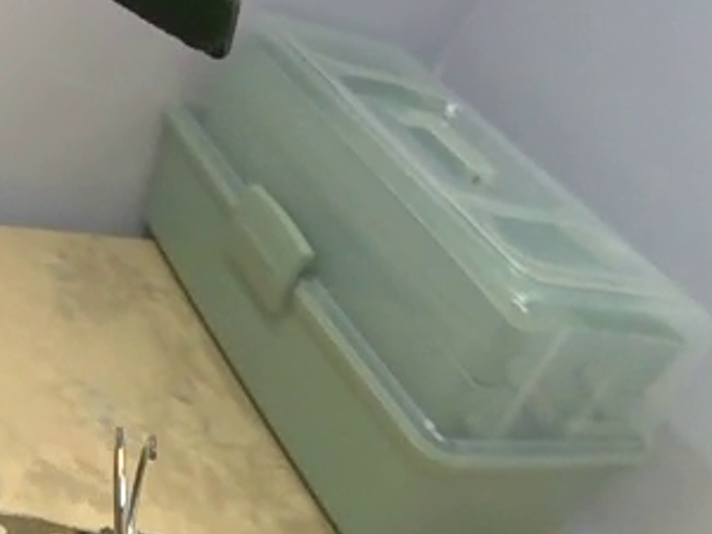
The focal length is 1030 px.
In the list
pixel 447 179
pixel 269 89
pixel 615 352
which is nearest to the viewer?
pixel 615 352

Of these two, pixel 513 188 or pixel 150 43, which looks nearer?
pixel 513 188

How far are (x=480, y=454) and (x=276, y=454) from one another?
162 mm

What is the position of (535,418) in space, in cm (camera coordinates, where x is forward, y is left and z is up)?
(65.5, -10.5, -9.3)

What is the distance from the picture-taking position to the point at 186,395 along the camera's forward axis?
73.9 centimetres

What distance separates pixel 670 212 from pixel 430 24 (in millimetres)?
285

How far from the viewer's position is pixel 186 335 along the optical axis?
80.2 centimetres

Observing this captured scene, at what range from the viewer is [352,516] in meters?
0.674

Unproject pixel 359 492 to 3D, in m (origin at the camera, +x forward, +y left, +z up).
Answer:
(0.666, 0.000, -0.144)

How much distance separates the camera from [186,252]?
84.8cm

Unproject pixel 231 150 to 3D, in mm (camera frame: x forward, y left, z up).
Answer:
(815, 100, 91)

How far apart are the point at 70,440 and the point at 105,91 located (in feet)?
1.053

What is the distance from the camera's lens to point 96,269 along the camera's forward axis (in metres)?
0.822

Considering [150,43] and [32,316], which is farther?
[150,43]

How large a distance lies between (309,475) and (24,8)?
40.3cm

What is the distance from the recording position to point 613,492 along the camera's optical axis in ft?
2.726

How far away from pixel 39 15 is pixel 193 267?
231 mm

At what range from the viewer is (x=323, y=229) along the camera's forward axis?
2.363ft

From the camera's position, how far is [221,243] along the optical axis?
795mm

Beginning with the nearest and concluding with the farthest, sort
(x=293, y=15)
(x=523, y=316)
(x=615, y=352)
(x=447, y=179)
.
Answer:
(x=523, y=316) → (x=615, y=352) → (x=447, y=179) → (x=293, y=15)

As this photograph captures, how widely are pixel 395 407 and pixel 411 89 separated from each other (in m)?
0.310

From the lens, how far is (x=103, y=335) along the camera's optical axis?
2.463ft
